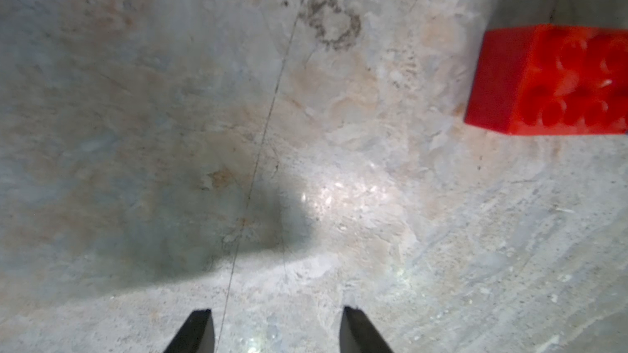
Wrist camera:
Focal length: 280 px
- fingertip line-up move for the red brick: right by 9 centimeters and up by 7 centimeters
- forward end effector travel left to the red brick: 3 centimeters
